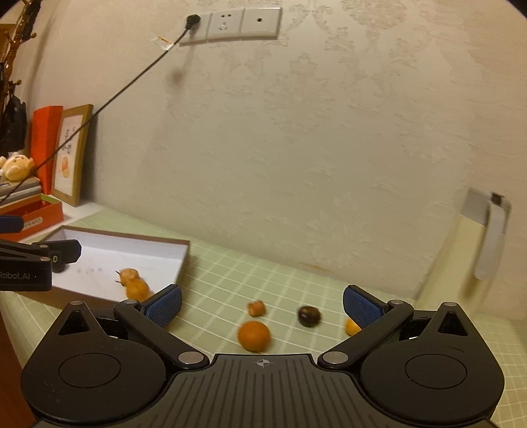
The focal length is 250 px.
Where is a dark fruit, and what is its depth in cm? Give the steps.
Position in the image: (310, 317)
Edges: (297, 316), (321, 316)
Size in pixels = 321 - 297 = 24 px
Physical size ~ 3.7 cm
Distance from the camera = focal length * physical size / size in pixels = 250 * 3.7 / 24 = 38.5 cm
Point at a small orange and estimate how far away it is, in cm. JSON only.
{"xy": [253, 333], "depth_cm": 29.3}
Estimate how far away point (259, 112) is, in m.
0.478
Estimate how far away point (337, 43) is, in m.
0.379
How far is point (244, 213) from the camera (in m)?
0.556
